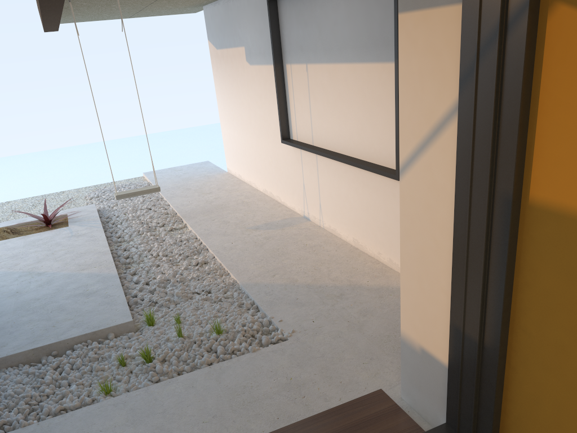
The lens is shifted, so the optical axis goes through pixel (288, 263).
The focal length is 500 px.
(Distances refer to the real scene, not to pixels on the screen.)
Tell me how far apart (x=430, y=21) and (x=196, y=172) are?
20.3ft

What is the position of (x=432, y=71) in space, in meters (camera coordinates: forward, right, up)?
(1.69, 0.49, 0.65)

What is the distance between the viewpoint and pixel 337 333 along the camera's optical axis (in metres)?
3.05

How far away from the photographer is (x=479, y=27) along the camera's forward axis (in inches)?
55.1

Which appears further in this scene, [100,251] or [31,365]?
[100,251]

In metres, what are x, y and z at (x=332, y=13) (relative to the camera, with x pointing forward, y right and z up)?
(3.64, 0.32, 1.83)

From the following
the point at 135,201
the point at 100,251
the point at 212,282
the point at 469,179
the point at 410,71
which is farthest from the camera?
the point at 135,201

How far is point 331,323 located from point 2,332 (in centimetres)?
221

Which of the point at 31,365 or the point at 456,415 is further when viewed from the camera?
the point at 31,365

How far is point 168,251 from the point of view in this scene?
185 inches

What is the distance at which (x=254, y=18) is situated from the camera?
5.03 metres

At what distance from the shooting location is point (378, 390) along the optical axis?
237cm

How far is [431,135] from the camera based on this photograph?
1772mm

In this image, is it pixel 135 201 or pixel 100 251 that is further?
pixel 135 201

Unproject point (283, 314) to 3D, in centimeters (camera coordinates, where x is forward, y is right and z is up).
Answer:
(332, -4, -34)

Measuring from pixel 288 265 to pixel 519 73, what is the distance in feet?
9.28

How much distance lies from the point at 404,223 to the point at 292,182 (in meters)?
3.23

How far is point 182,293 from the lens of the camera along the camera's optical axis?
12.4 ft

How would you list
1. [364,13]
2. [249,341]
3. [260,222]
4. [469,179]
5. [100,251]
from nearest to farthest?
[469,179]
[249,341]
[364,13]
[100,251]
[260,222]

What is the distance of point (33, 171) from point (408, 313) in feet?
42.2

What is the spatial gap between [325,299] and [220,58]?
4204 mm

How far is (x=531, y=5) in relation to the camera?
126cm

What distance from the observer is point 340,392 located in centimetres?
254
